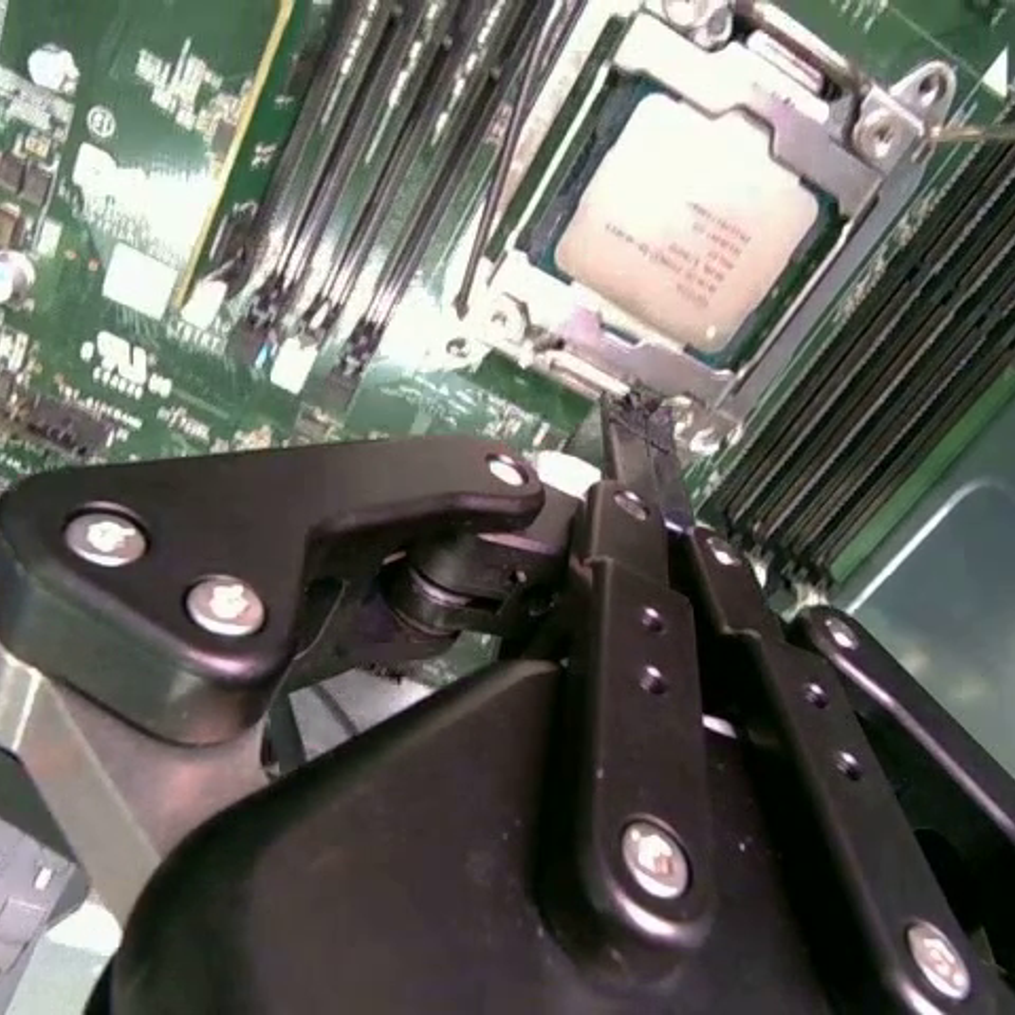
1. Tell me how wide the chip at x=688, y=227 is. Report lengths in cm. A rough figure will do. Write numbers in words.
Four centimetres.
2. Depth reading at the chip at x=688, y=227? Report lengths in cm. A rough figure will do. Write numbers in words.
Seventeen centimetres.
